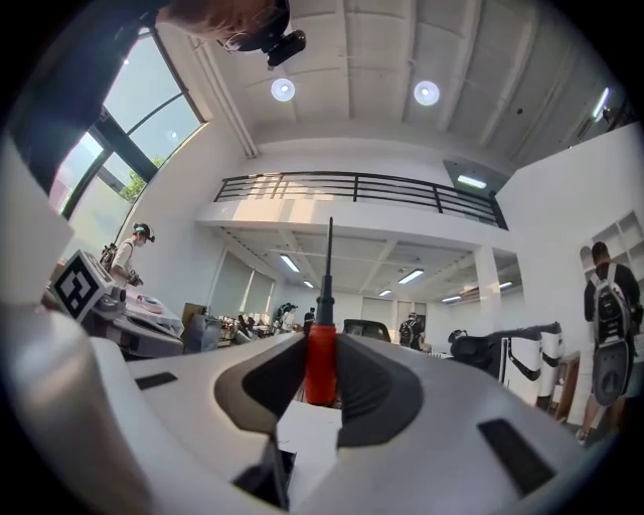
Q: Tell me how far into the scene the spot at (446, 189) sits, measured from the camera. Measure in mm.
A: roughly 2365 millimeters
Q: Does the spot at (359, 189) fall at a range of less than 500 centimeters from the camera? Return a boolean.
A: true
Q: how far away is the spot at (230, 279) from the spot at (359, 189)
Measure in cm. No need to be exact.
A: roughly 413 centimeters
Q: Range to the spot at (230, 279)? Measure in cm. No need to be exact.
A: roughly 402 centimeters
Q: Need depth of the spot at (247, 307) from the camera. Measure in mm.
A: roughly 4973 millimeters
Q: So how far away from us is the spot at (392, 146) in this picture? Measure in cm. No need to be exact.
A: roughly 299 centimeters
